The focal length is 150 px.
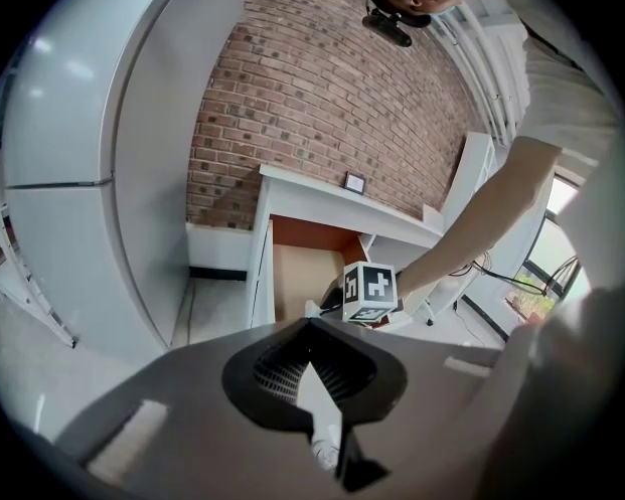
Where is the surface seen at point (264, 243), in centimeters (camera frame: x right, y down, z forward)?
(-11.6, -1.4, 35.4)

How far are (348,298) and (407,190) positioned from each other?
130.3 cm

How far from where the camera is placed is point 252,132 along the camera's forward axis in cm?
59.3

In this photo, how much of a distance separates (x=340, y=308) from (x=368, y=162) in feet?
3.159

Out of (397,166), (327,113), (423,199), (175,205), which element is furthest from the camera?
(423,199)

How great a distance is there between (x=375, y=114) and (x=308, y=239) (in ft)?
3.115

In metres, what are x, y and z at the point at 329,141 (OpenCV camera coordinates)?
(0.098, -0.610, 0.740)

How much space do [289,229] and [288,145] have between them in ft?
1.838

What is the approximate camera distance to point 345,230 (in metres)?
0.466

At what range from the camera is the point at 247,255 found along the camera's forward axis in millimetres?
888

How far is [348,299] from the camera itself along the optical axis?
237mm

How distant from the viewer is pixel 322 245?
502 mm

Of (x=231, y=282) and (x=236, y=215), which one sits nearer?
(x=236, y=215)

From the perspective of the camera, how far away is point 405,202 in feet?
3.915

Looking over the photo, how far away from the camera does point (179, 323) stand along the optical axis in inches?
23.42

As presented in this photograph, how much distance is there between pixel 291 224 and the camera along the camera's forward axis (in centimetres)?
40.3

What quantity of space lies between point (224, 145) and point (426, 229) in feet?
3.044

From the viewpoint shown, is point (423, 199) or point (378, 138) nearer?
point (378, 138)

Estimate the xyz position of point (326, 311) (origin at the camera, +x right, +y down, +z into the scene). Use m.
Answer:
(0.032, 0.141, 0.334)

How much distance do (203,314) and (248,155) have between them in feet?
2.861

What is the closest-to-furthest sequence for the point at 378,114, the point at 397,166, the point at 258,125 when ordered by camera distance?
the point at 258,125
the point at 378,114
the point at 397,166

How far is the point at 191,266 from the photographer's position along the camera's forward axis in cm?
77.5

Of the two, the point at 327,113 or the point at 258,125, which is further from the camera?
the point at 327,113
